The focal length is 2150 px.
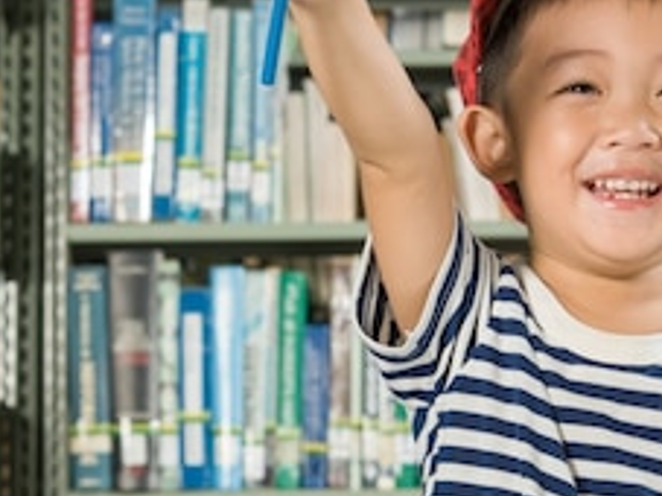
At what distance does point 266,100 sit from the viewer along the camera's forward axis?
130 inches

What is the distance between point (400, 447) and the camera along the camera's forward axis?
3268 millimetres

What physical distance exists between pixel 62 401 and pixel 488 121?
6.44 feet

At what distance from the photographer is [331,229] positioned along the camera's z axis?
3237mm

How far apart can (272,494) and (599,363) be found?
193 centimetres

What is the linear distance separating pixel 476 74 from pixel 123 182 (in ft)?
6.13

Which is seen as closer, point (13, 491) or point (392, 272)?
point (392, 272)

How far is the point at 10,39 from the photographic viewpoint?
3.38 metres

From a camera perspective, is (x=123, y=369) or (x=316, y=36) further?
(x=123, y=369)

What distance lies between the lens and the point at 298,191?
11.0 ft

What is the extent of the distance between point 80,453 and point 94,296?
243 millimetres

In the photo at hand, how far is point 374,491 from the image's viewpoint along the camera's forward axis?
3.23 metres

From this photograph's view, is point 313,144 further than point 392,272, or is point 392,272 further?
point 313,144

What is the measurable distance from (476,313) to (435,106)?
2.10m

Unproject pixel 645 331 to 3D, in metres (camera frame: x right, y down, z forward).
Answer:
(0.20, 0.05, 1.36)

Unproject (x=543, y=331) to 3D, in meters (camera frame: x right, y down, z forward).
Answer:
(0.13, 0.05, 1.35)

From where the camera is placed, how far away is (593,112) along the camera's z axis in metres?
1.33

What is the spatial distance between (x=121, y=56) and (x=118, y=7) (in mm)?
77

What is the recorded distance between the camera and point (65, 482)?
323 cm

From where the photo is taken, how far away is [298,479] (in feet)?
10.7

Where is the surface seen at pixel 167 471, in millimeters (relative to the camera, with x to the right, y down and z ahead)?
(-247, 338, 3231)
